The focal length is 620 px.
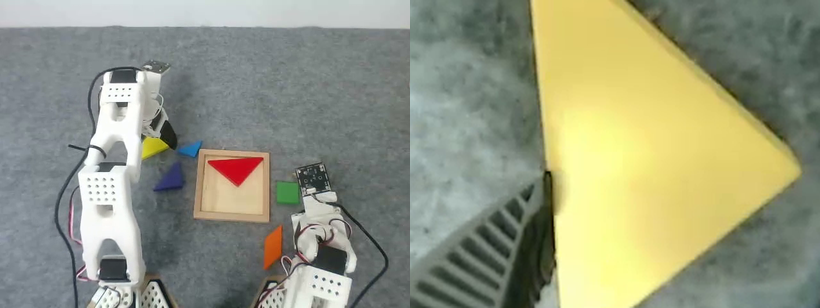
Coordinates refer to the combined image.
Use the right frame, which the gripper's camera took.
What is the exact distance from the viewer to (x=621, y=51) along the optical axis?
0.104 meters

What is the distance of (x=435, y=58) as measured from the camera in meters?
0.112

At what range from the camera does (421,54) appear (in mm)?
112

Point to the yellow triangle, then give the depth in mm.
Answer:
(628, 148), 113 mm

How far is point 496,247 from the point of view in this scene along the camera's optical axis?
105 millimetres

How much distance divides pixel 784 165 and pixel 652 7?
0.125ft

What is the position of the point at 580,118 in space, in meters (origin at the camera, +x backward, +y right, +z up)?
(-0.110, -0.006, 0.006)

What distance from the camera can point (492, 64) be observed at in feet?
0.372

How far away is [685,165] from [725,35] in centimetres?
2.5

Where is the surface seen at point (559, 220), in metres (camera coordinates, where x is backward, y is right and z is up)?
(-0.121, -0.011, -0.013)

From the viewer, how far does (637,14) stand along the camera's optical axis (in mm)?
104

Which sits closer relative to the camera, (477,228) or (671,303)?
(477,228)

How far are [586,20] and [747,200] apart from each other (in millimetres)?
46

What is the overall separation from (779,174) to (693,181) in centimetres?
1.6

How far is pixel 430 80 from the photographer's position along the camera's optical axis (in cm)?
11.5

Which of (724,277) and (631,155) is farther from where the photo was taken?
(724,277)

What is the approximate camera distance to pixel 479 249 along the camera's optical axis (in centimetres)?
10.2
